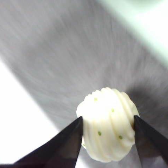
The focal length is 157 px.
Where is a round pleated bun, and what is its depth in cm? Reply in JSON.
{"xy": [106, 122], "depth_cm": 11.0}
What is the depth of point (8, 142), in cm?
21.2
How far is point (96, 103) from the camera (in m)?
0.12
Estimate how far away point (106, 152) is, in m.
0.11
